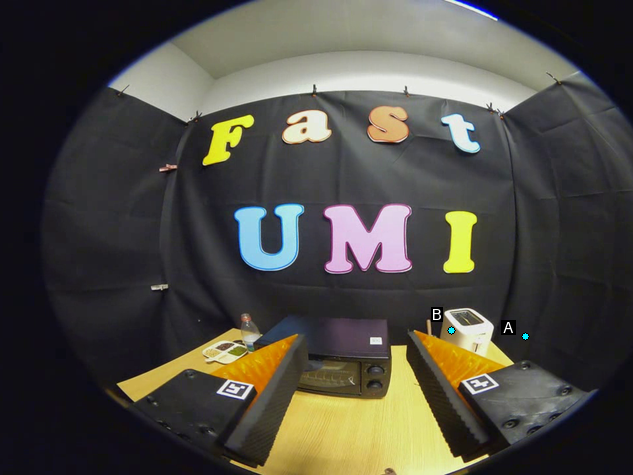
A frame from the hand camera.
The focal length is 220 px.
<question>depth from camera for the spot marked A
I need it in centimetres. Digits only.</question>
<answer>56.5</answer>
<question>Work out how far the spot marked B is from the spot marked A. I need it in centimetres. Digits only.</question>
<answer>62.9</answer>
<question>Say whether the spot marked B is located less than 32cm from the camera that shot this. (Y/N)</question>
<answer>N</answer>
